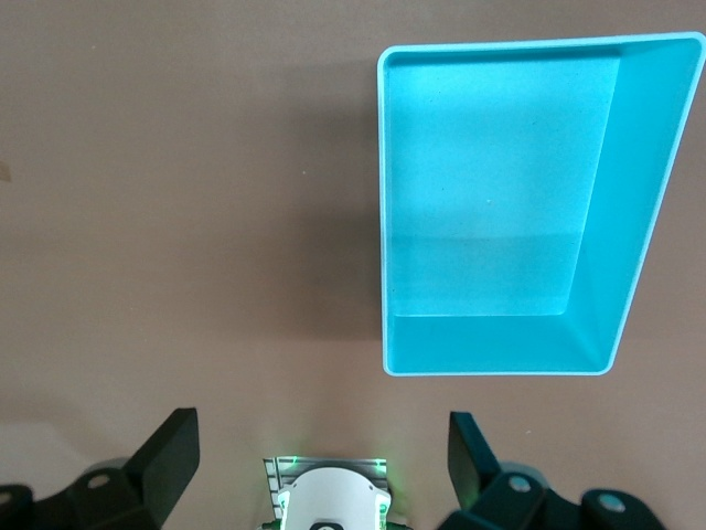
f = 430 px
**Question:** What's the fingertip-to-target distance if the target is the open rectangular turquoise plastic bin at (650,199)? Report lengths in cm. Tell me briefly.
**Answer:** About 35.6 cm.

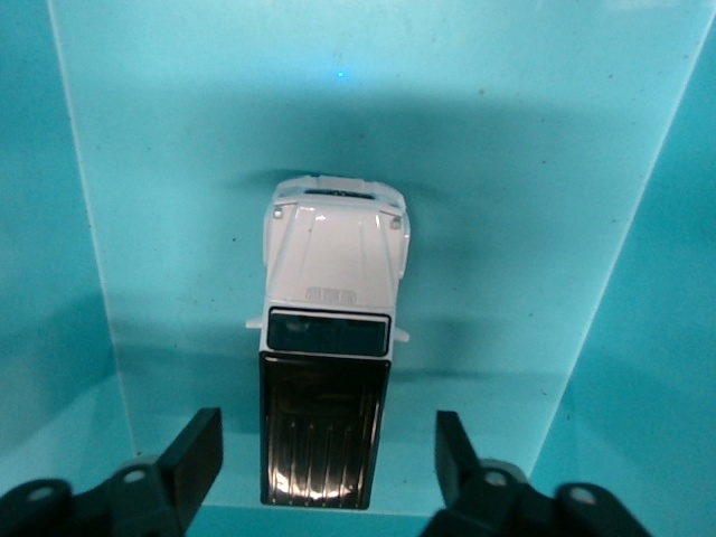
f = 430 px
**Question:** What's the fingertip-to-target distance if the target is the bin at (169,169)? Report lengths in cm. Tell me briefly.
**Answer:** About 11.5 cm.

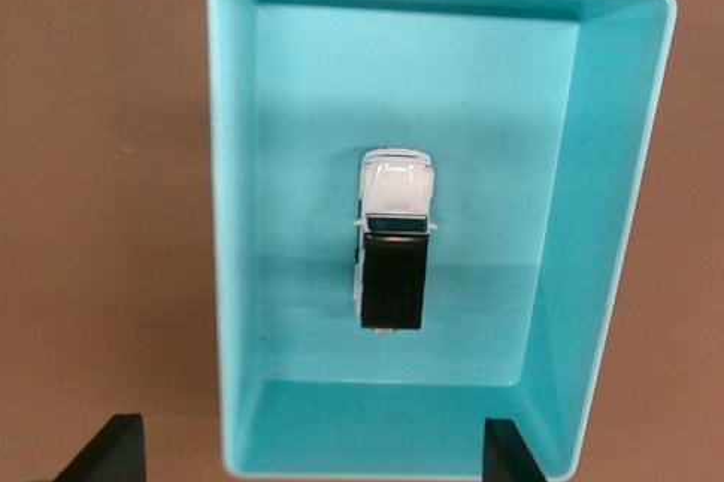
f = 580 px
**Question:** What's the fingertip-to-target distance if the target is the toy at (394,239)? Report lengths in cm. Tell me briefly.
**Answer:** About 22.3 cm.

